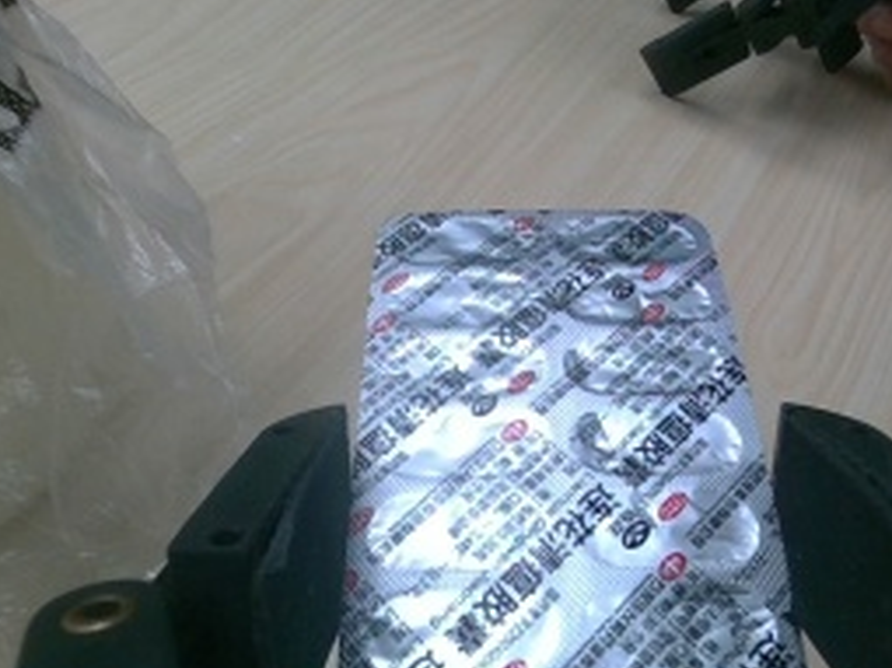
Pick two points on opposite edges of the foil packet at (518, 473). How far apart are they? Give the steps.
Actual size ≈ 5.2 cm
Edges: (355, 473), (764, 473)
Size in pixels = 764 − 355 = 409 px
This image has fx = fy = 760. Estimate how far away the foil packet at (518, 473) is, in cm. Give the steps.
Distance = focal length × actual size / size in pixels = 760 × 5.2 / 409 = 9.7 cm
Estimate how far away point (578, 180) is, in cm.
28.1
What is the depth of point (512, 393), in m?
0.10
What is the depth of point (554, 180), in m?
0.28
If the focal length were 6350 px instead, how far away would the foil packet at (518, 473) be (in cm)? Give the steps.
Distance = focal length × actual size / size in pixels = 6350 × 5.2 / 409 = 80.7 cm
